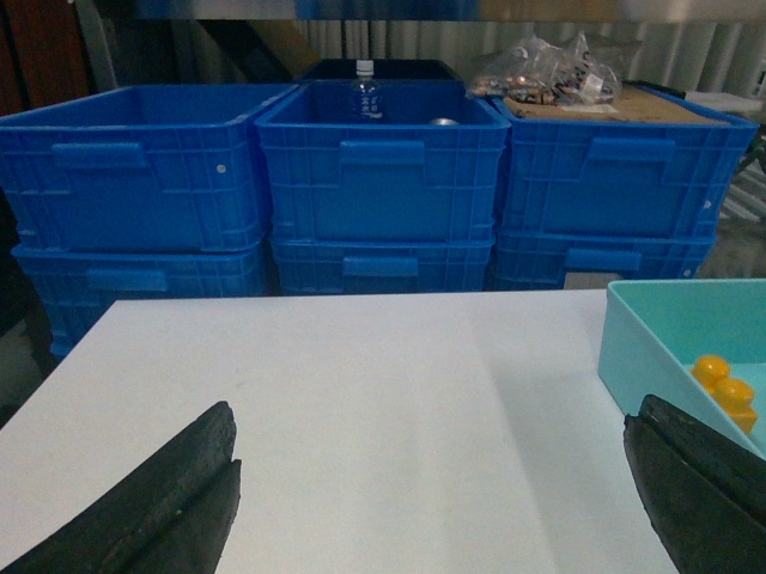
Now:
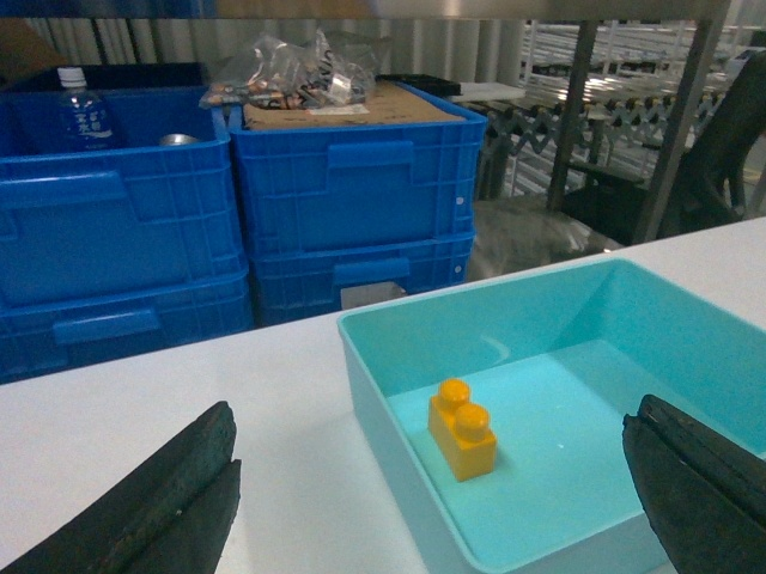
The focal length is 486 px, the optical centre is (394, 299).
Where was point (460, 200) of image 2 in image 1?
[707, 203]
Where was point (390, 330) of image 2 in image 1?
[649, 304]
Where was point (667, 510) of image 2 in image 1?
on the gripper
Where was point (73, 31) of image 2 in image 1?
[325, 31]
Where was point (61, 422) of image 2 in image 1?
[354, 331]
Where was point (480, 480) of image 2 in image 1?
hidden
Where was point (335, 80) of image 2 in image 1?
[589, 80]
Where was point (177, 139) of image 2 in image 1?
[443, 122]
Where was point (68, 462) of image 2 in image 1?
[365, 359]
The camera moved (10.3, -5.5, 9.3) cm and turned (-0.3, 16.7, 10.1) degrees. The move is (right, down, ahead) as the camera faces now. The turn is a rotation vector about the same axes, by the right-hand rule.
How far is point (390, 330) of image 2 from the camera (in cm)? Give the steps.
In image 1: (649, 304)
Lens distortion: small
Without the rotation = (649, 304) rotated by (0.3, -16.7, -10.1) degrees = (486, 272)
Disparity in x = 486 - 390 = 96 px
Pixels from centre = 486 - 394 = 92 px
Depth = (focal length * move right - pixels from centre * move ahead) / disparity = (486 * 10.3 - 92 * 9.3) / 96 = (5005.8 - 855.6) / 96 = 4150.2 / 96 = 43.2 cm
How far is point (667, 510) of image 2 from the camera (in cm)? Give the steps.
In image 1: it moves with the camera, so can't triangulate
Estimated depth ~ 8.8 cm
